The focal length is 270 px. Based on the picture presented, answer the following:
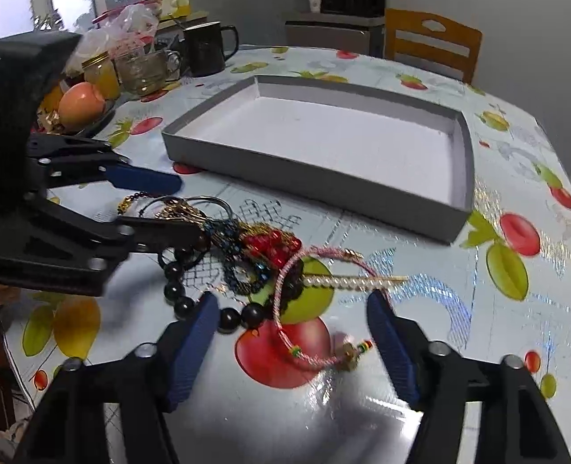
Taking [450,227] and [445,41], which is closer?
[450,227]

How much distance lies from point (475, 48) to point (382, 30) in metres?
0.477

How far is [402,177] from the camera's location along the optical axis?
23.2 cm

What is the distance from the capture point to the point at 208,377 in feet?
0.439

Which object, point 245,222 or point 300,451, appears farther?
point 245,222

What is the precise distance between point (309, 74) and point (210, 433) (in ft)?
1.726

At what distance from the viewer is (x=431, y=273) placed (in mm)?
168

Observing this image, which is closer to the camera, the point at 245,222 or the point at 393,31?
the point at 245,222

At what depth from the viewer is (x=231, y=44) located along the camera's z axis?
1.140m

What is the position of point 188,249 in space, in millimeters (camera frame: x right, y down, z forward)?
(-67, 12, 180)

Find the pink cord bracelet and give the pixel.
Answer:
[316, 306]

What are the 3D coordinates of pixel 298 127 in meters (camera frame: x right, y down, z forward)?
(0.015, -0.120, 0.300)

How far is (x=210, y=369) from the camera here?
0.137 meters

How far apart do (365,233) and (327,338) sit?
8.5 cm

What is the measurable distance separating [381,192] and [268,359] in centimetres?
12.9

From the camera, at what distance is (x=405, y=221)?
0.610ft

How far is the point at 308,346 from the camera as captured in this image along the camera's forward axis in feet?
0.472

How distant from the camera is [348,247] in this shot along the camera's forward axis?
18.8cm

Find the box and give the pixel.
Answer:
[338, 177]
